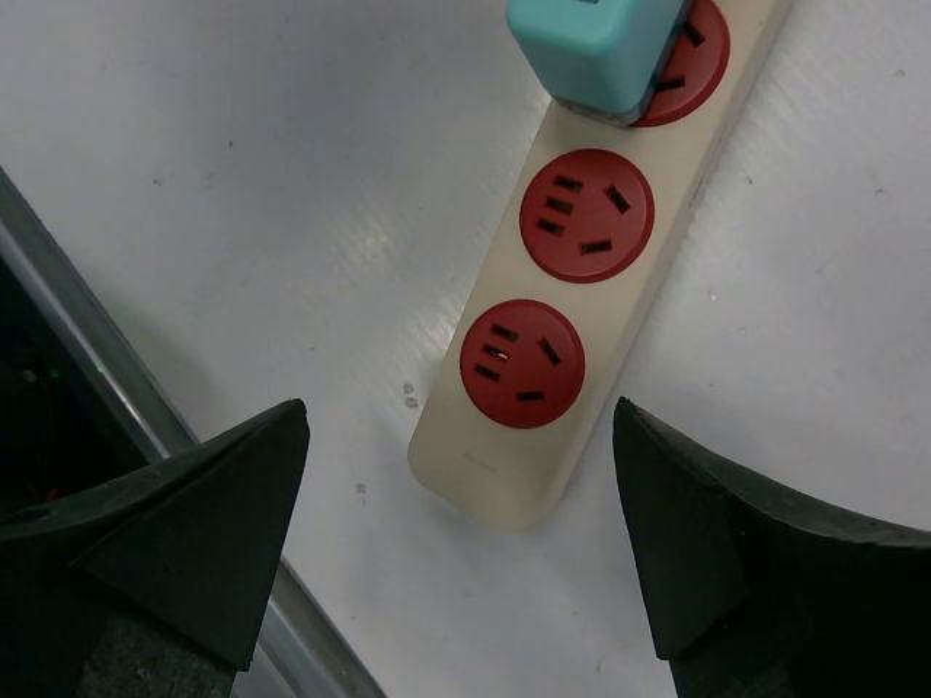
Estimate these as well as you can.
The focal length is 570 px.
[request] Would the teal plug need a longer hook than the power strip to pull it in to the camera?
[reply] No.
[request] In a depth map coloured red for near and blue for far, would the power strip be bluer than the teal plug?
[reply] Yes.
